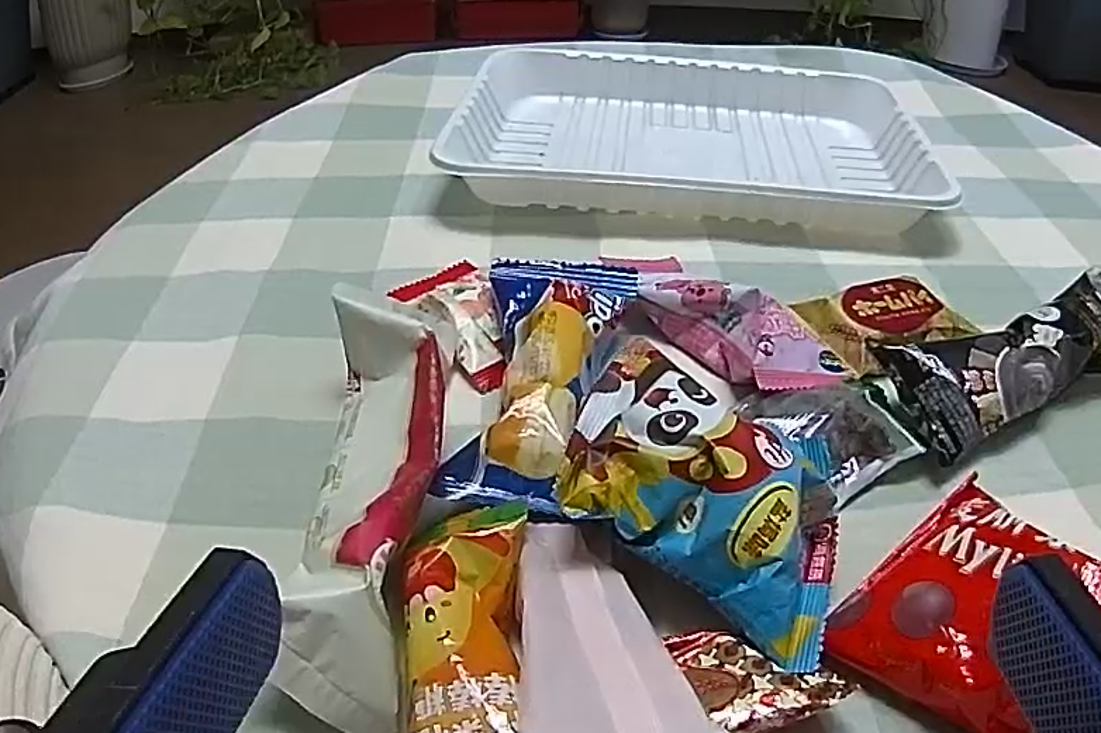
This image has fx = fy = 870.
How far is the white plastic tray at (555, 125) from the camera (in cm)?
50.2
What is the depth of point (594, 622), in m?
0.202
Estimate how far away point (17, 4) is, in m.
2.073
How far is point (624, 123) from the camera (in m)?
0.554
